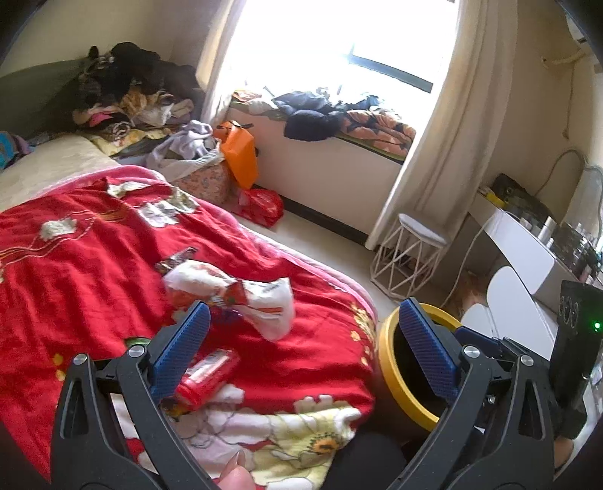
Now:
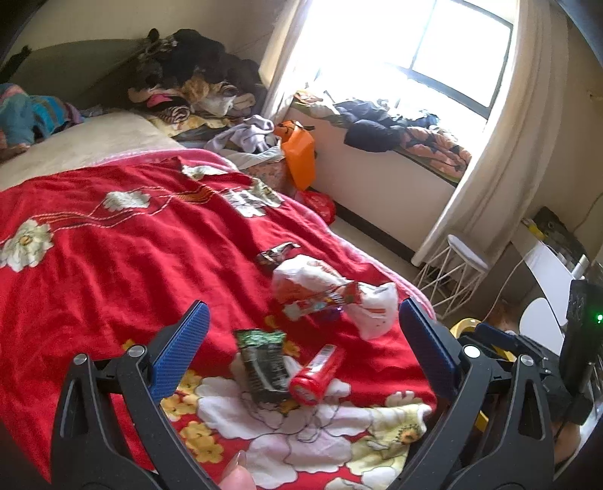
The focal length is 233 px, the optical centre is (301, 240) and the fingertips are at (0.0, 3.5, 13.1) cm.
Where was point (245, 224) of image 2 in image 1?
[152, 235]
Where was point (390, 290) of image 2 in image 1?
[281, 286]
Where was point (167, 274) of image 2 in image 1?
[80, 292]
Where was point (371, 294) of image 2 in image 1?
[259, 293]
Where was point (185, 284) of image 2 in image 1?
[95, 300]
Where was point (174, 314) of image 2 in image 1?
[83, 328]
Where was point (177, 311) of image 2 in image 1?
[86, 325]
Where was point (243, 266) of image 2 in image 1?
[146, 277]
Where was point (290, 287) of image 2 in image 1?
[180, 293]
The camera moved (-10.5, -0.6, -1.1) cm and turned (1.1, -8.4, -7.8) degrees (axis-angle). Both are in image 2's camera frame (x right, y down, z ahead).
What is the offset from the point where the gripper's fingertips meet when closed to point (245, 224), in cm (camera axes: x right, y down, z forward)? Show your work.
Same point in image 1: (152, 235)
Lens distortion: too large to triangulate
Depth ≈ 37.4 cm
Right of the camera = (x − centre x) × depth ÷ focal length = (245 − 301) × 37.4 ÷ 233 = -9.0 cm
Down from the camera = (y − centre y) × depth ÷ focal length = (224 − 240) × 37.4 ÷ 233 = -2.6 cm
From the fingertips = (right, down, depth) − fingertips = (-9.0, -2.6, 37.4) − (0.0, 3.5, 13.1) = (-9.0, -6.1, 24.3) cm
Would closing now pinch that exact spot? no
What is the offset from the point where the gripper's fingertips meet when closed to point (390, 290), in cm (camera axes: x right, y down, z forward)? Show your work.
Same point in image 1: (281, 286)
Lens distortion: too large to triangulate
Depth ≈ 27.7 cm
Right of the camera ≈ 11.3 cm
Down from the camera ≈ 6.4 cm
From the fingertips = (right, down, depth) − fingertips = (11.3, 6.4, 27.7) − (0.0, 3.5, 13.1) = (11.3, 2.9, 14.6) cm
Would closing now pinch that exact spot? no
